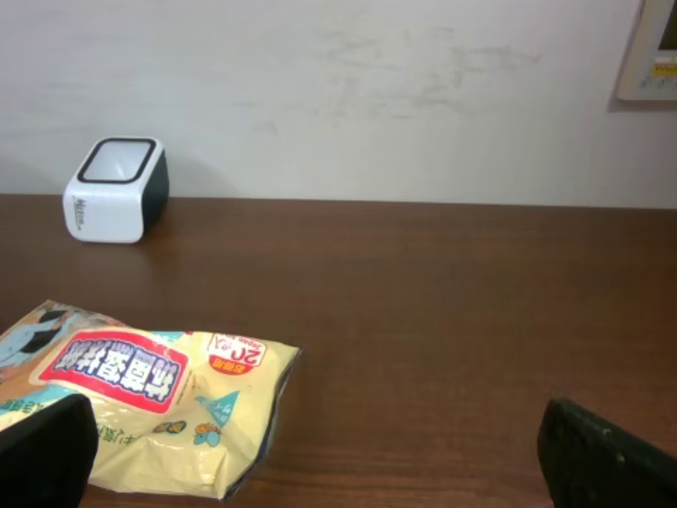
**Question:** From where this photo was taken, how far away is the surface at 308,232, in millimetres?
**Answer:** About 544 mm

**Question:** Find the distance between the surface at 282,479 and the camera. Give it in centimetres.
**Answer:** About 26.6 cm

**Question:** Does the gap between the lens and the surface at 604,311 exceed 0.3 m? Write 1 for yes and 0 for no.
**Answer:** 1

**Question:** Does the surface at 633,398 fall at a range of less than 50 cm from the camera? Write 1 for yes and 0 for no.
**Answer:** 1

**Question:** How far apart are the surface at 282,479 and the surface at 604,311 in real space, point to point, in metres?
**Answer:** About 0.326 m

